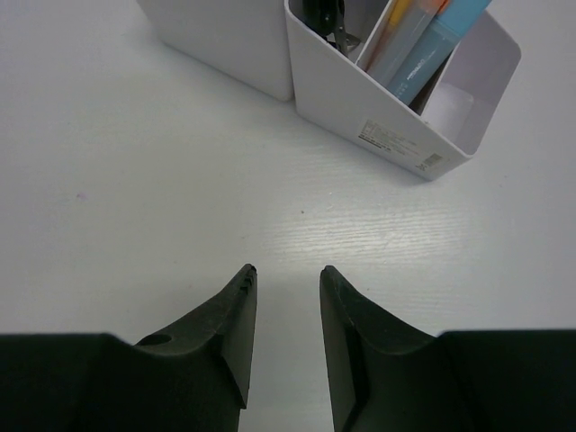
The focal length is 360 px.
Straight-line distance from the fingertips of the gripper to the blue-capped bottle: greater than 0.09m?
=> yes
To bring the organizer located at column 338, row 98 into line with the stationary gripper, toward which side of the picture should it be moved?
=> left
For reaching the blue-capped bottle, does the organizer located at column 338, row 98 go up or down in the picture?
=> up
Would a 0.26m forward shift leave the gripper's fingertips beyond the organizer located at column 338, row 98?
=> yes
